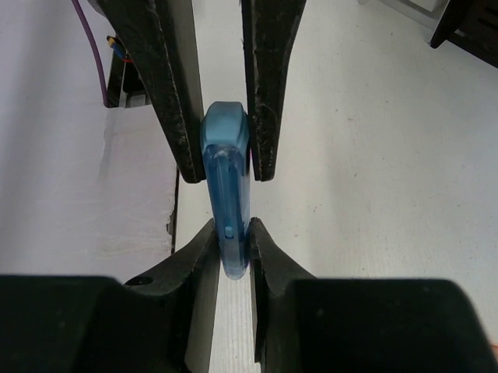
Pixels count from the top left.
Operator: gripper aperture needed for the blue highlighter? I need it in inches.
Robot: Roughly 0.5 inches.
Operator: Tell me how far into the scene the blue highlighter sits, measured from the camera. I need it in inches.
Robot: Its depth is about 3.4 inches.
